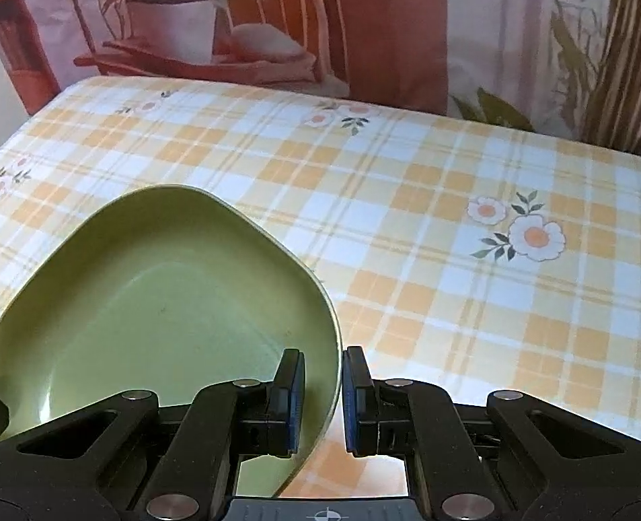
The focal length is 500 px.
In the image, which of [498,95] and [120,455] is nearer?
[120,455]

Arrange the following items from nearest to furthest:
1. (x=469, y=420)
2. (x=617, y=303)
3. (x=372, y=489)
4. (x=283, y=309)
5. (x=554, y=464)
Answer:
(x=554, y=464), (x=469, y=420), (x=283, y=309), (x=372, y=489), (x=617, y=303)

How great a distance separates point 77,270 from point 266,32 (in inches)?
16.38

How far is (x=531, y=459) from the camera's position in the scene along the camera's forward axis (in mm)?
67

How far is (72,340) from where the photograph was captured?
184mm

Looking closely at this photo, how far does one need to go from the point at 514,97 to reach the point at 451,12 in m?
0.102

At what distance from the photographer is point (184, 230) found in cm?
18.2

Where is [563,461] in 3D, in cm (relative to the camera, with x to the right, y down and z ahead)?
(3.6, 3.0, 6.4)

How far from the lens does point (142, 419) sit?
8.0 centimetres

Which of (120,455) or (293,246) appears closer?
(120,455)

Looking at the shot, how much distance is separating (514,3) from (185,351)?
1.255 ft

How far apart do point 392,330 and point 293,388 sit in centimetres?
17.3

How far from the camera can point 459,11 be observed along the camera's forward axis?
0.399 metres

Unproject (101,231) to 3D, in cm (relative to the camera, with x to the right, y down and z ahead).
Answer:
(-8.8, -1.1, 18.8)

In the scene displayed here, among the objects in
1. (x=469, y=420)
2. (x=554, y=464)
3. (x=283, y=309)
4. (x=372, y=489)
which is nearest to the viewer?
(x=554, y=464)

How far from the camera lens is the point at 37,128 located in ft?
1.637

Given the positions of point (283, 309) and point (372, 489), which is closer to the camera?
point (283, 309)

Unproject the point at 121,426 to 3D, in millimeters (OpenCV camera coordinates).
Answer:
(-33, 28, 75)

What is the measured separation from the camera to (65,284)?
0.187m

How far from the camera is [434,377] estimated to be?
0.844ft

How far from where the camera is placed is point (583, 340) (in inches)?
10.02

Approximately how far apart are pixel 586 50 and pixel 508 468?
1.343 feet

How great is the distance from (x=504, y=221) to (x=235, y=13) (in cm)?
38.0
